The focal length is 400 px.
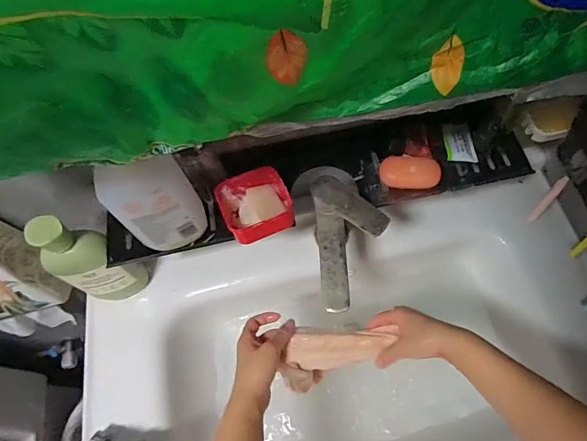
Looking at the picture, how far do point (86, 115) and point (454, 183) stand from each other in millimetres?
450

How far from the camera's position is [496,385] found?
1.310 ft

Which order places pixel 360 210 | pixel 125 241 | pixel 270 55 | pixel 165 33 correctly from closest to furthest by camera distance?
pixel 165 33
pixel 270 55
pixel 360 210
pixel 125 241

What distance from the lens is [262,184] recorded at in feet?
1.806

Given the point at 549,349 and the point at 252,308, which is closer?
the point at 549,349

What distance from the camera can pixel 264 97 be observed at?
26.5 cm

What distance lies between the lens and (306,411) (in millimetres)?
652

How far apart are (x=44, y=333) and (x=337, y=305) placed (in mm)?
839

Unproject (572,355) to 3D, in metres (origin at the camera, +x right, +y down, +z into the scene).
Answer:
(0.435, 0.211, 0.568)

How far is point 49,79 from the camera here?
0.214 meters

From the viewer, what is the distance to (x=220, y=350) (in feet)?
2.297

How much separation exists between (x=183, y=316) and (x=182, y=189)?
283 millimetres

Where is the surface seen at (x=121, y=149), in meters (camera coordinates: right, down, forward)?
(-0.114, -0.047, 0.285)

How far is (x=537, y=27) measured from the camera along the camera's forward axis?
25.5 centimetres

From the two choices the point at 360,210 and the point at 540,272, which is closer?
the point at 360,210

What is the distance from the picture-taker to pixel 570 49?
27.0 cm

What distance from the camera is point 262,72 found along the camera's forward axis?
0.780 ft

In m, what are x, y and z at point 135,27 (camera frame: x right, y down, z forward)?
(-0.070, -0.087, 0.194)

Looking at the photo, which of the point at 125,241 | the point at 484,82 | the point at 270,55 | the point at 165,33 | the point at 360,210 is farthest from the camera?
the point at 125,241

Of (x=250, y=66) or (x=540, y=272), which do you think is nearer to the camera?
(x=250, y=66)

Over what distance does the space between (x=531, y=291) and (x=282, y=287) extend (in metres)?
0.439

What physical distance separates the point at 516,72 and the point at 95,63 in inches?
10.85

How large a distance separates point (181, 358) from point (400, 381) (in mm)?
363
